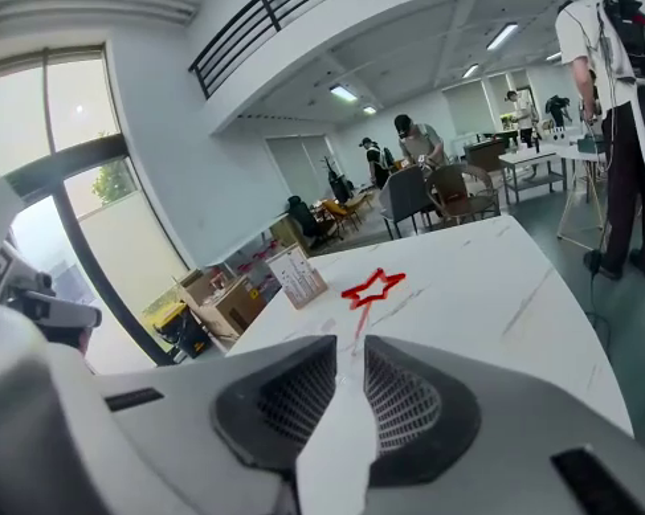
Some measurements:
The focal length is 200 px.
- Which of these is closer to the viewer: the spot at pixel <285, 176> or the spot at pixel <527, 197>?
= spot at pixel <527, 197>
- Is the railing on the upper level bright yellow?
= No, the railing on the upper level is black.
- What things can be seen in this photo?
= The photo shows a white marbled table with a red star-shaped object and a small cardboard box on it, along with chairs, people, cardboard boxes, tables and large windows in the room, and the gripper in front.
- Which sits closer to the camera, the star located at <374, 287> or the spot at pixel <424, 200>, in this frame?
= star located at <374, 287>
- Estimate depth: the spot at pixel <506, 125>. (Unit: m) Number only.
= 3.15
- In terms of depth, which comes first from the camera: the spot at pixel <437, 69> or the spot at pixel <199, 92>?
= spot at pixel <199, 92>
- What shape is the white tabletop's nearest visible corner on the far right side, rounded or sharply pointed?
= The corner of the white tabletop is rounded.
